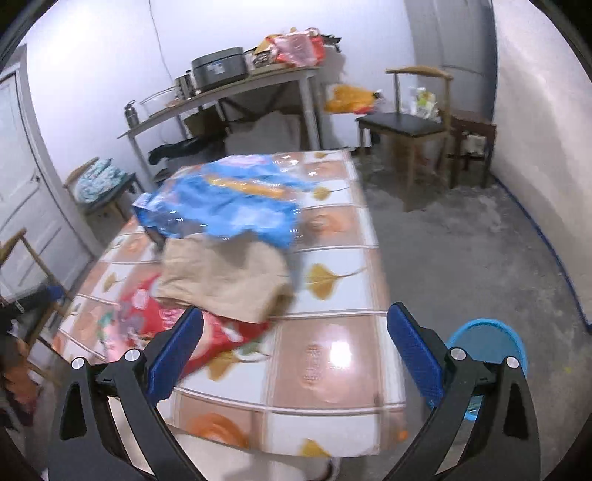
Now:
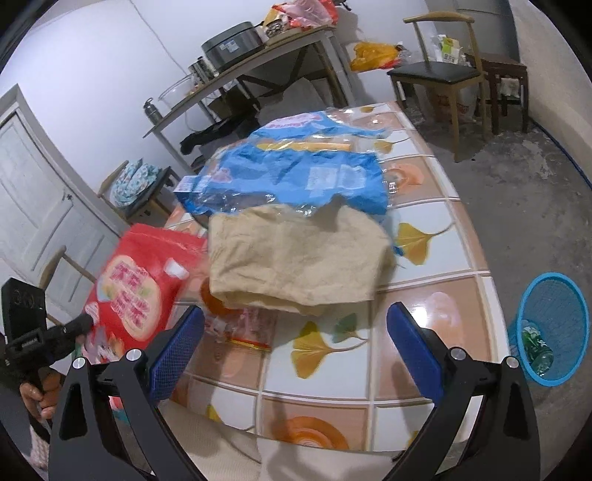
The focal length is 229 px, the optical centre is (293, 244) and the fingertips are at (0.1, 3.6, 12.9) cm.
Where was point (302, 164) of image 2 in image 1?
[235, 203]
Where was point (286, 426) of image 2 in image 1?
[199, 421]
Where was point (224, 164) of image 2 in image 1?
[176, 188]
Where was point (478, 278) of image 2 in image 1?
[375, 317]
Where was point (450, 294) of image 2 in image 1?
[346, 328]
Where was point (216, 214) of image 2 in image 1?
[168, 238]
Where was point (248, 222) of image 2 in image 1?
[187, 247]
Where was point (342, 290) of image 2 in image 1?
[244, 309]
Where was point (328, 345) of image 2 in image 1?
[237, 356]
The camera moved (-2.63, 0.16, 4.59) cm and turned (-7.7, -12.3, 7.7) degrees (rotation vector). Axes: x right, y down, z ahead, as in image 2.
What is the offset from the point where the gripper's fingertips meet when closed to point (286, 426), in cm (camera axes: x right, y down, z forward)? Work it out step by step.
In image 1: (199, 421)
Lens distortion: too large to triangulate
Depth ≈ 14.9 cm
Right of the camera ≈ -0.6 cm
Down from the camera ≈ 15.5 cm
From the fingertips = (right, down, depth) - fingertips = (-0.6, 15.5, 14.9) - (0.1, 3.6, 12.9) = (-0.7, 11.9, 2.0) cm
Between the fingers? no
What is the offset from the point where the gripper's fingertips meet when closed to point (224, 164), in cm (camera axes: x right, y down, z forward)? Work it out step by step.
In image 1: (176, 188)
Lens distortion: too large to triangulate
Depth ≈ 25.1 cm
Right of the camera ≈ -8.2 cm
Down from the camera ≈ -9.4 cm
From the fingertips = (right, down, depth) - fingertips = (-8.2, -9.4, 25.1) - (0.1, 3.6, 12.9) = (-8.3, -13.0, 12.2) cm
Between the fingers? no
